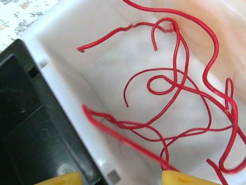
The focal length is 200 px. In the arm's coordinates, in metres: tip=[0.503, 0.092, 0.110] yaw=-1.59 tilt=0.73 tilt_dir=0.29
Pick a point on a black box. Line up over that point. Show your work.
Black box: pixel (2, 116)
Where the gripper would land: (128, 177)
Offset right in the picture ≈ -0.137 m
Offset up in the picture ≈ 0.051 m
Picture right, in the arm's axes = (cos(yaw), sin(yaw)) = (cos(-1.59), sin(-1.59)) = (-0.019, -1.000)
Picture up, in the arm's axes = (-sin(yaw), cos(yaw)) = (1.000, -0.019)
Move = offset right × picture right + offset up × picture up = -0.137 × (-0.019, -1.000) + 0.051 × (1.000, -0.019) = (0.054, 0.136) m
Target = tip + move = (0.503, 0.092) + (0.054, 0.136) = (0.557, 0.228) m
Length of the move = √(0.054² + 0.136²) = 0.146 m
Lined up already (within 0.02 m)? 0.146 ≥ 0.02, so no
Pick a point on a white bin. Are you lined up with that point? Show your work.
White bin: pixel (65, 45)
Where the gripper would land: (128, 177)
Offset right in the picture ≈ -0.056 m
Offset up in the picture ≈ 0.102 m
Picture right, in the arm's axes = (cos(yaw), sin(yaw)) = (cos(-1.59), sin(-1.59)) = (-0.019, -1.000)
Picture up, in the arm's axes = (-sin(yaw), cos(yaw)) = (1.000, -0.019)
Move = offset right × picture right + offset up × picture up = -0.056 × (-0.019, -1.000) + 0.102 × (1.000, -0.019) = (0.103, 0.054) m
Target = tip + move = (0.503, 0.092) + (0.103, 0.054) = (0.606, 0.146) m
Length of the move = √(0.103² + 0.054²) = 0.116 m
Lined up (within 0.02 m)? 0.116 ≥ 0.02, so no
